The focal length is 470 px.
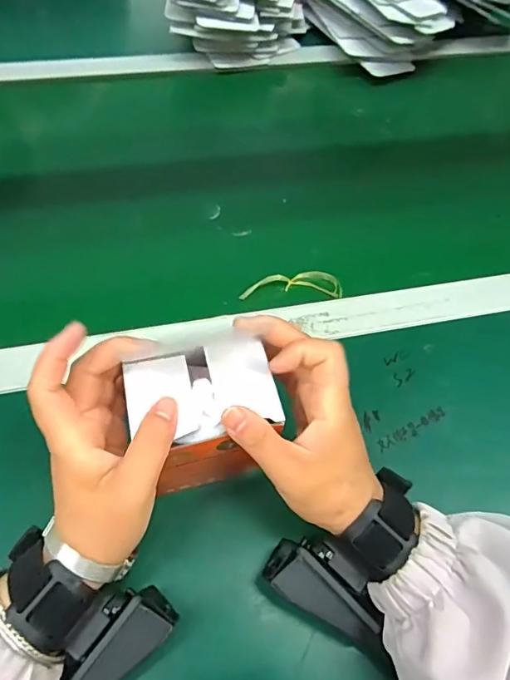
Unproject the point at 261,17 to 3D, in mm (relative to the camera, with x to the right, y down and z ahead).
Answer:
(8, -435, 640)

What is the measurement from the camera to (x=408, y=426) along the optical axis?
384 millimetres

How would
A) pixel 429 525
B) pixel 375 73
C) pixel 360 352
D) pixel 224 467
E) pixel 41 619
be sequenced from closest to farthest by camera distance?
pixel 41 619 < pixel 429 525 < pixel 224 467 < pixel 360 352 < pixel 375 73

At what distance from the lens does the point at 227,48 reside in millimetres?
643

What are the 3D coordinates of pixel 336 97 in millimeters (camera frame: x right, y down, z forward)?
(110, -327, 639)

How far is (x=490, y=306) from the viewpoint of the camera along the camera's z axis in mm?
456

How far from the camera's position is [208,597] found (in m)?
0.32

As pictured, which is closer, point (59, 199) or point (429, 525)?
point (429, 525)

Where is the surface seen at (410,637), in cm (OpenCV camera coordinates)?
(8.4, 16.0, 25.5)

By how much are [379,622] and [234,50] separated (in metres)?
0.68

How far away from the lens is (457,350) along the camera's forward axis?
1.420 feet

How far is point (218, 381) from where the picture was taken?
27.9 cm

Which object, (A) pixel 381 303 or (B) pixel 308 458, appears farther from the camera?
(A) pixel 381 303

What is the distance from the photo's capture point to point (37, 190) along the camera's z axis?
0.49 meters

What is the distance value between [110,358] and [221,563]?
6.55 inches

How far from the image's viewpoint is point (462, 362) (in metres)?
0.43

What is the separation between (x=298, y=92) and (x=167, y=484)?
0.57 m

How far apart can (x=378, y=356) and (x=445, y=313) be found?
3.36 inches

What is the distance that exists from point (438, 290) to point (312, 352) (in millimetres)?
248

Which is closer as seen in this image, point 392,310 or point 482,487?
point 482,487

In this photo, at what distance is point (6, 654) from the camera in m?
0.23

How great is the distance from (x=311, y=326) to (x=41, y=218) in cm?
30.6

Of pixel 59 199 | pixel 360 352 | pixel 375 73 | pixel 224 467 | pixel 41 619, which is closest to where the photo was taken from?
pixel 41 619
